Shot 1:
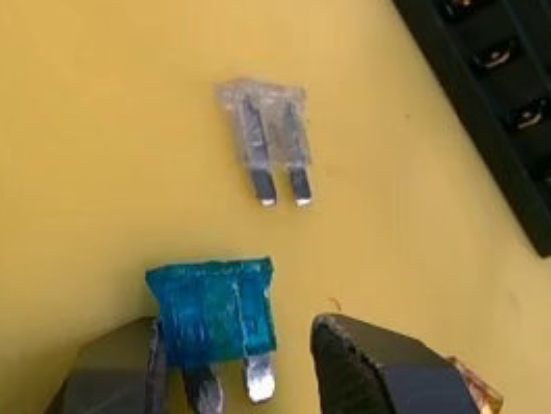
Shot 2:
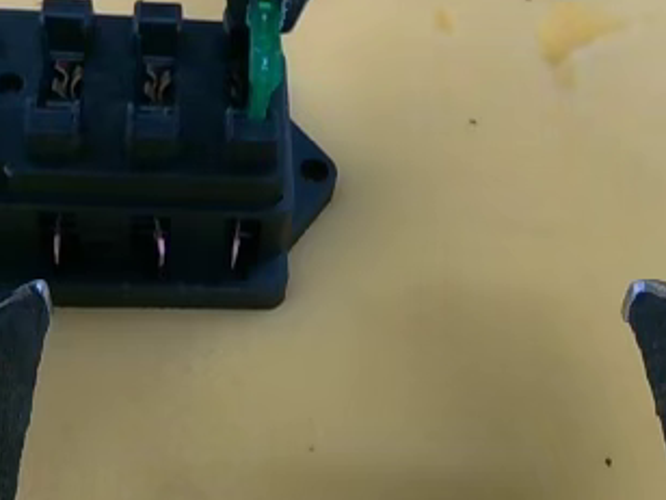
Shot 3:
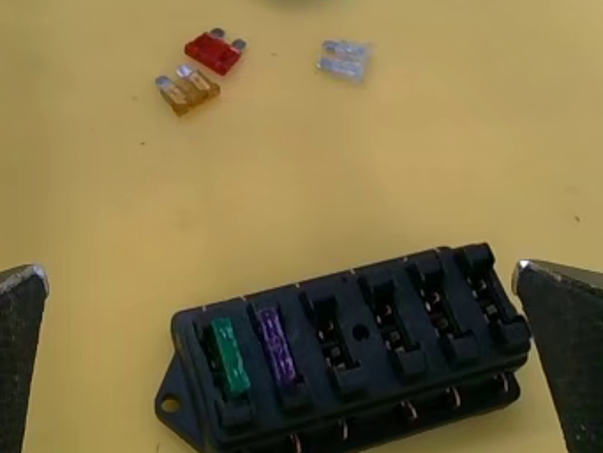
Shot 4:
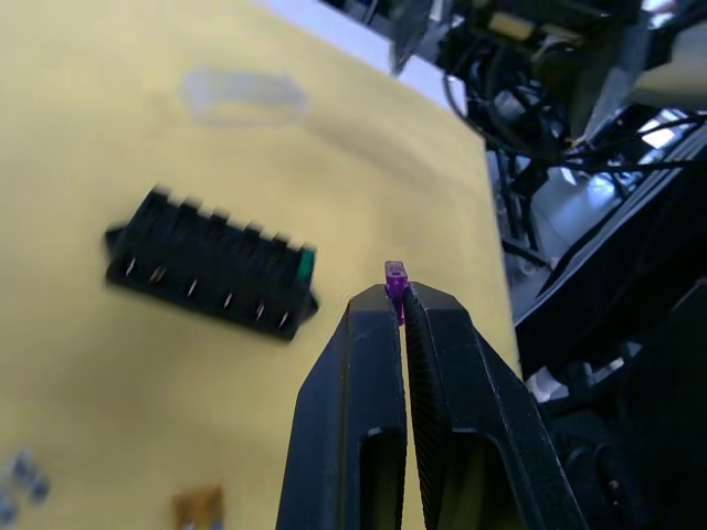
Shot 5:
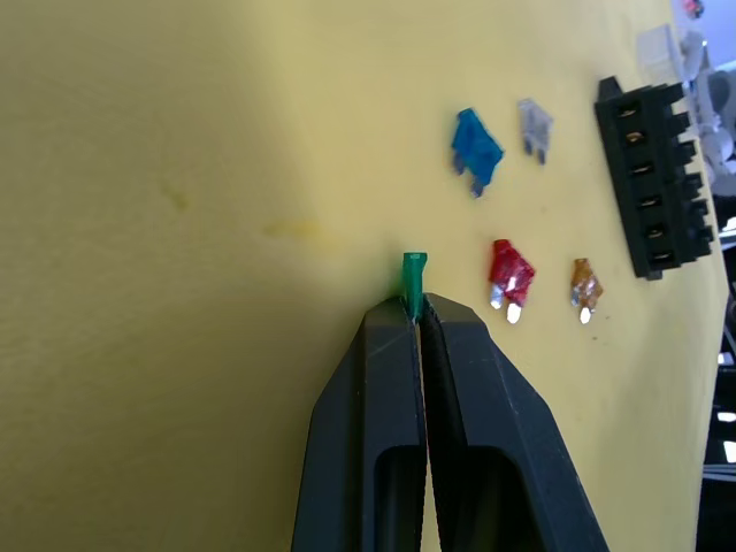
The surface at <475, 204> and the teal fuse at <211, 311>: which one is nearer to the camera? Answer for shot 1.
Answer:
Of the surface at <475, 204> and the teal fuse at <211, 311>, the one in front from the camera's view is the teal fuse at <211, 311>.
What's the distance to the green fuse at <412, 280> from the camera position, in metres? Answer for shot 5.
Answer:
The depth of the green fuse at <412, 280> is 0.096 meters.
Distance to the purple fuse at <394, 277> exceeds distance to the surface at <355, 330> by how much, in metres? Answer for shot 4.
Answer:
Measured from the camera, the purple fuse at <394, 277> sits behind the surface at <355, 330> by 0.025 meters.
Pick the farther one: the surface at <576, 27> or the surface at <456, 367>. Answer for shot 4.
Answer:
Between the surface at <576, 27> and the surface at <456, 367>, the one lying at greater depth is the surface at <576, 27>.
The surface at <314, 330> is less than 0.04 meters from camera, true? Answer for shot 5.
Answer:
No.
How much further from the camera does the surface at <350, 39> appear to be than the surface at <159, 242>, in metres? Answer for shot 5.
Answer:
Measured from the camera, the surface at <350, 39> sits behind the surface at <159, 242> by 0.035 meters.
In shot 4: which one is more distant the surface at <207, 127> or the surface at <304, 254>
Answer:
Ranking the surface at <207, 127> and the surface at <304, 254> by depth, the farther comes out as the surface at <207, 127>.
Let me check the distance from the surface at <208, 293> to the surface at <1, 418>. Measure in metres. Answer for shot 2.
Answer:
Straight-line distance, the surface at <208, 293> to the surface at <1, 418>: 0.053 meters.
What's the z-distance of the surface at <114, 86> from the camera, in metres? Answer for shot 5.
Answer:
The scene depth at the surface at <114, 86> is 0.066 meters.
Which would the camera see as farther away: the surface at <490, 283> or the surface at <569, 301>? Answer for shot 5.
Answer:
From the camera's viewpoint, the farther of the surface at <490, 283> and the surface at <569, 301> is the surface at <569, 301>.
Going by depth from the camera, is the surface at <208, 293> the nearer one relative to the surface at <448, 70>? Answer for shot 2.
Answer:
Yes.
